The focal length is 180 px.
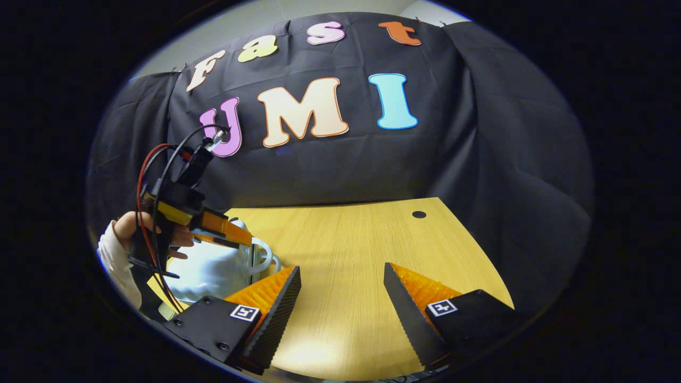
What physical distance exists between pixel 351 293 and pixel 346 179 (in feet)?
1.667

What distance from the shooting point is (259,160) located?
708mm

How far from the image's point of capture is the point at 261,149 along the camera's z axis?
0.682 metres

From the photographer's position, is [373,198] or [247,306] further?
[373,198]

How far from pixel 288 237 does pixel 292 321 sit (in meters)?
0.359

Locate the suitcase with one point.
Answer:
[213,271]

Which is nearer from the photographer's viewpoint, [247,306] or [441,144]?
[247,306]

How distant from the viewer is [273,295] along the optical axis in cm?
9.0

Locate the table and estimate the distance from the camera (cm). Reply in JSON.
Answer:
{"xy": [346, 239], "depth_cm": 54.2}

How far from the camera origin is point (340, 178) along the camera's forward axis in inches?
28.40

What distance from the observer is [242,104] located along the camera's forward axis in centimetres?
59.8

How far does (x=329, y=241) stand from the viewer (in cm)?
54.4

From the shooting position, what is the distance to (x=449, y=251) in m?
0.399

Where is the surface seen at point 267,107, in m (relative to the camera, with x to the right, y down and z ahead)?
(-0.316, -0.445, 0.605)

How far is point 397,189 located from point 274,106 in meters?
0.678

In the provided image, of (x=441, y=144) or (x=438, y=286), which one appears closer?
(x=438, y=286)

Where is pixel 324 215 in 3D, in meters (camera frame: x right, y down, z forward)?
(-0.064, 0.088, 0.706)

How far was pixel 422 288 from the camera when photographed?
9.3 centimetres

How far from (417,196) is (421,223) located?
22.3 centimetres
